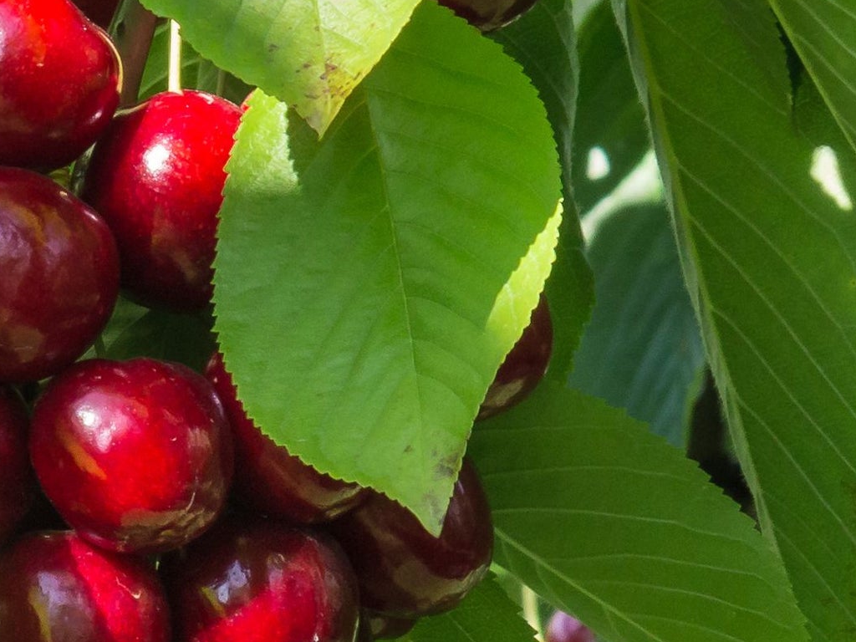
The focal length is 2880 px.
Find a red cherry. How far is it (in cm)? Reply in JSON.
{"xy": [12, 271], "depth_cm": 32.1}
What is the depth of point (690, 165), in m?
0.377
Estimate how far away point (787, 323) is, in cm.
37.0
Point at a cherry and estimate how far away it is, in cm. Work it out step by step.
Location: (164, 192)
Endpoints: (157, 304), (170, 90)
Size in the image = √((170 − 157)² + (304 − 90)²) = 214 px
Actual size ≈ 2.5 cm
Depth = focal length × actual size ÷ size in the image = 2880 × 2.5 ÷ 214 = 33.6 cm
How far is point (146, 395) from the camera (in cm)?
32.3
